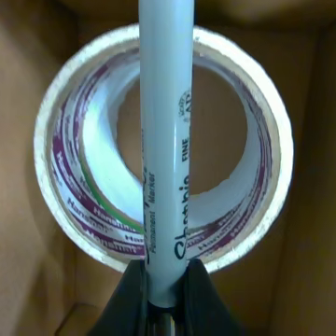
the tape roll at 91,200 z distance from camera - 12.8 centimeters
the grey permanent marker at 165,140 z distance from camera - 7.0 centimeters
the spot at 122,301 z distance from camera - 6.7 centimeters
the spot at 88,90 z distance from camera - 12.1 centimeters
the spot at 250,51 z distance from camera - 16.2 centimeters
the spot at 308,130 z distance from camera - 15.9 centimeters
